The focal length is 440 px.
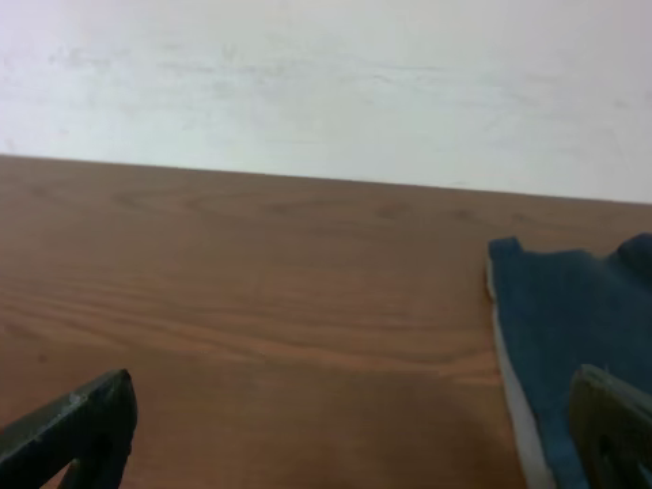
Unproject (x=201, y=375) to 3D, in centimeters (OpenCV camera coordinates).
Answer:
(-8.7, 9.2, 31.4)

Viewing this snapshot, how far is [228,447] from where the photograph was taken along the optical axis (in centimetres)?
26.7

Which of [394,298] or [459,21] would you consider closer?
[394,298]

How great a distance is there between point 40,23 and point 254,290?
1.519ft

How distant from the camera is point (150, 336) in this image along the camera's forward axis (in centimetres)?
34.6

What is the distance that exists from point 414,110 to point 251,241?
262mm

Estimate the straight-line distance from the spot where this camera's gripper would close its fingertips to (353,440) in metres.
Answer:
0.197

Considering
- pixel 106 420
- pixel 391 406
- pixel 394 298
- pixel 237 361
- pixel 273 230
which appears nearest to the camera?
pixel 106 420

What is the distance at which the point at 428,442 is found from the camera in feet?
0.885

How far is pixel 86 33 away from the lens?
1.838 ft

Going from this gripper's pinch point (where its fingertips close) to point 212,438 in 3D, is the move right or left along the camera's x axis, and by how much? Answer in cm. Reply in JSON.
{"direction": "left", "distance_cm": 7.3}

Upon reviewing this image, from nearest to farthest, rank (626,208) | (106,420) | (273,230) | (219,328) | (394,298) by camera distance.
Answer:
1. (106,420)
2. (219,328)
3. (394,298)
4. (273,230)
5. (626,208)

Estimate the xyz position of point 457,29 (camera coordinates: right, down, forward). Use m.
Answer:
(0.150, -0.247, 0.495)

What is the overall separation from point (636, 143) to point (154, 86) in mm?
618

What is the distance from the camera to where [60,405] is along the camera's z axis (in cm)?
7.8

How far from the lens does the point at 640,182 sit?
550mm

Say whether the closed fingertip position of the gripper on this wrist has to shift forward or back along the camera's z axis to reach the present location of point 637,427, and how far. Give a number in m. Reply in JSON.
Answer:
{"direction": "back", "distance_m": 0.025}

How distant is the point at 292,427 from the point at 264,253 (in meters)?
0.205

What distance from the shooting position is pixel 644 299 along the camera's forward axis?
1.160 feet

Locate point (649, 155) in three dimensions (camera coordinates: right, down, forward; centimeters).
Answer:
(41.0, -11.3, 53.2)

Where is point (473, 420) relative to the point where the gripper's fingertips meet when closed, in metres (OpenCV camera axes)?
(0.092, 0.080, 0.187)

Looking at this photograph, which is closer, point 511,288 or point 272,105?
point 511,288

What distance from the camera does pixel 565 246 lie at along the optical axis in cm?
47.0

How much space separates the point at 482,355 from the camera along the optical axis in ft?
1.089

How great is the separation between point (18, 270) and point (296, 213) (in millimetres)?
277

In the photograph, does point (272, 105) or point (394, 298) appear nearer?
point (394, 298)

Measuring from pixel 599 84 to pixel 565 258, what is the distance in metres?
0.252
